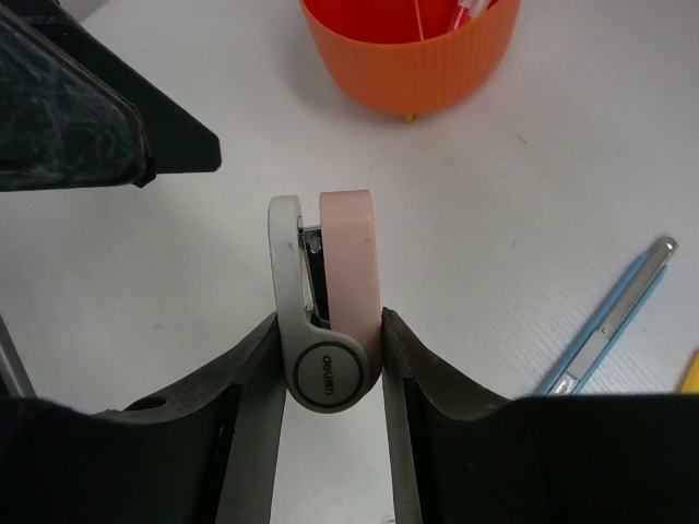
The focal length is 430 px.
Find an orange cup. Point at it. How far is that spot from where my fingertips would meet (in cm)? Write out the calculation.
Where the fingertips would meet: at (336, 321), depth ≈ 14.9 cm
Orange cup: at (389, 55), depth ≈ 25.4 cm
Forward = object depth − fingertip depth = 25.4 − 14.9 = 10.5 cm
Right of the fingertips ≈ 2.8 cm
Down from the fingertips ≈ -14.4 cm
Straight-line distance = √(forward² + right² + down²) = √(10.5² + 2.8² + (-14.4)²) = 18.0 cm
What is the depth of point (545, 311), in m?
0.286
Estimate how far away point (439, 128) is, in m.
0.333
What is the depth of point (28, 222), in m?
0.389
